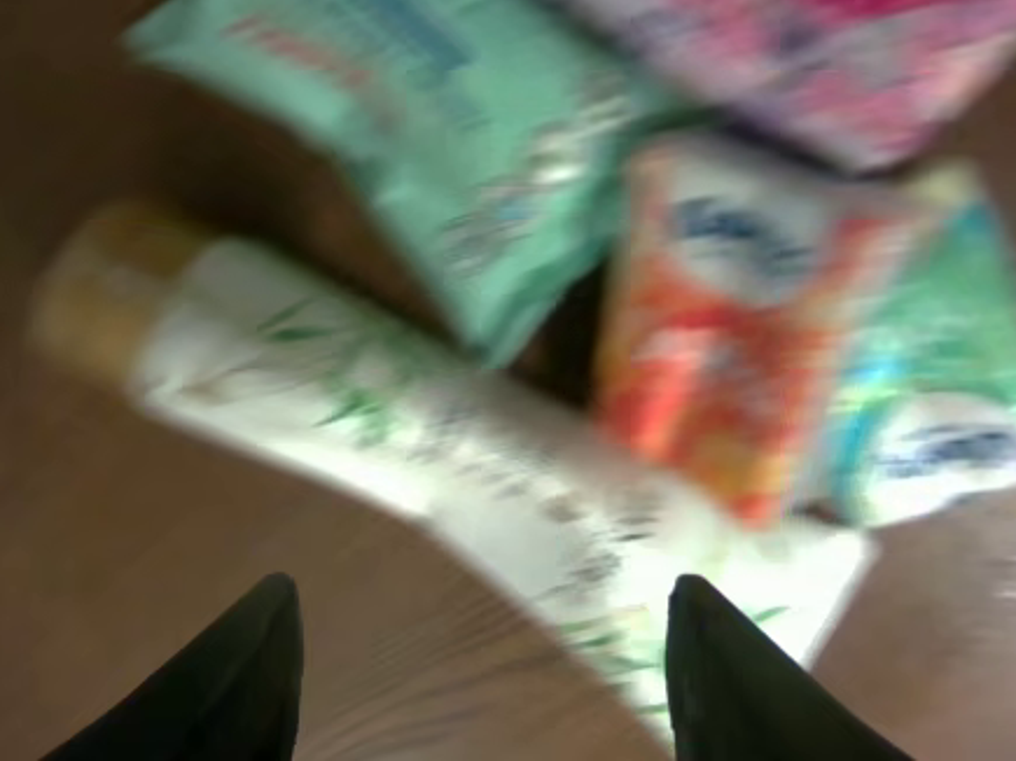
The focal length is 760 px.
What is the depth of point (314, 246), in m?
0.216
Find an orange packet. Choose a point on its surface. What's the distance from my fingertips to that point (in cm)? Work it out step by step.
Where the fingertips would meet: pixel (473, 616), depth ≈ 9.5 cm
Orange packet: pixel (764, 248), depth ≈ 14.3 cm
Ahead = object depth − fingertip depth = 14.3 − 9.5 = 4.8 cm
Right of the fingertips ≈ 5.5 cm
Down from the fingertips ≈ -5.2 cm
Distance = √(ahead² + right² + down²) = √(4.8² + 5.5² + (-5.2)²) = 9.0 cm
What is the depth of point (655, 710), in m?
0.193
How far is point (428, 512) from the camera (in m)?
0.198
